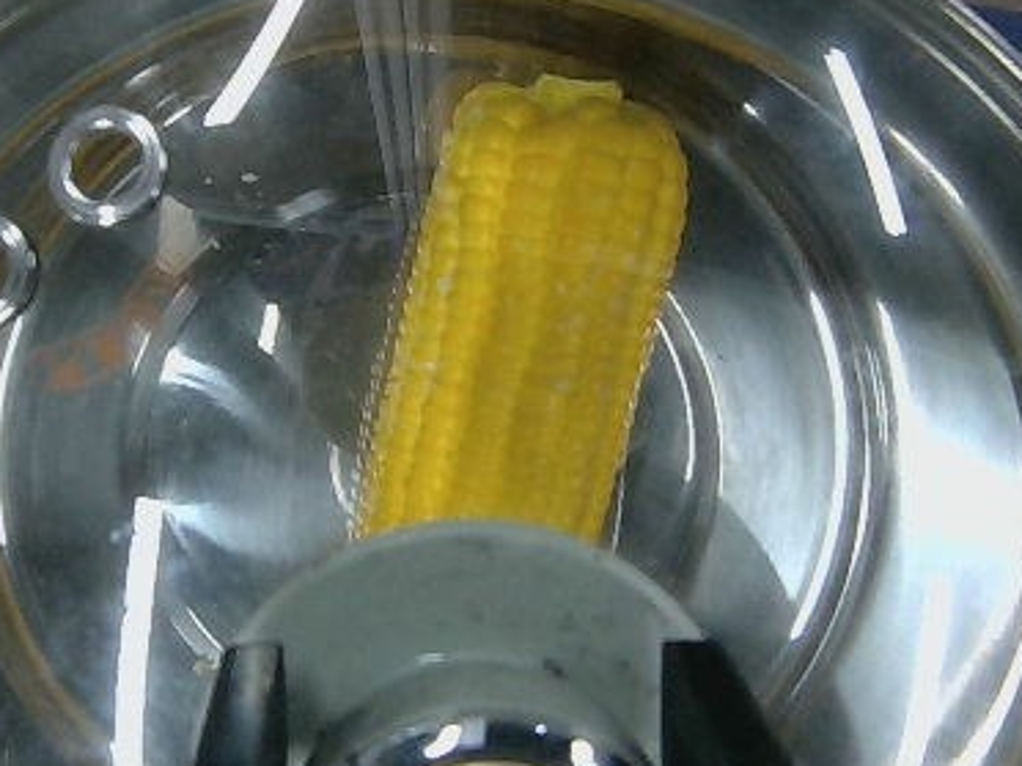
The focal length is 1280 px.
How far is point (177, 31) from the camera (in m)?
0.220
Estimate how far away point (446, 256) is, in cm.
23.8
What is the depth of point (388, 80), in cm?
24.8
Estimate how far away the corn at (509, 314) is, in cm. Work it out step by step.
Actual size: about 4.7 cm
Edges: (408, 289), (648, 348)
Size in the image = sqrt((648 - 408)^2 + (348 - 289)^2) = 247 px
Distance = focal length * actual size / size in the image = 1280 * 4.7 / 247 = 24.4 cm
